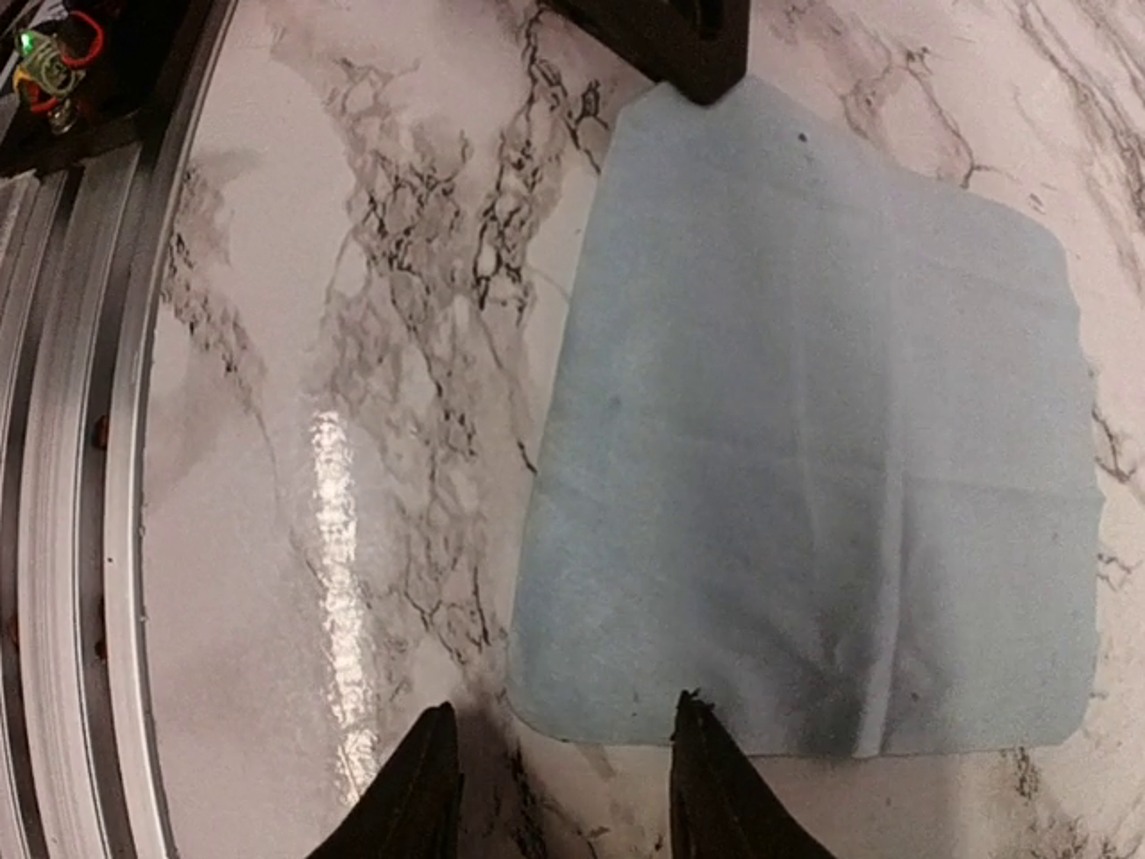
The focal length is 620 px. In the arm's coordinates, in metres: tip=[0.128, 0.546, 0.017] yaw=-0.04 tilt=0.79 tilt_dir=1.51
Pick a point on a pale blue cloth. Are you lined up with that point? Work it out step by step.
Pale blue cloth: at (816, 501)
Spot straight below the gripper: (564, 735)
Offset right in the image ≈ 0.048 m
Offset up in the image ≈ 0.040 m
Image right, in the arm's axes = (cos(yaw), sin(yaw)) = (cos(-0.04), sin(-0.04)) = (0.999, -0.040)
Image up, in the arm's axes = (-sin(yaw), cos(yaw)) = (0.040, 0.999)
Move = offset right · image right + offset up · image up = 0.048 · (0.999, -0.040) + 0.040 · (0.040, 0.999) = (0.050, 0.038) m
New position = tip + move = (0.128, 0.546) + (0.050, 0.038) = (0.178, 0.584) m
Length of the move = √(0.050² + 0.038²) = 0.063 m
Lined up (within 0.02 m)? 0.063 ≥ 0.02, so no
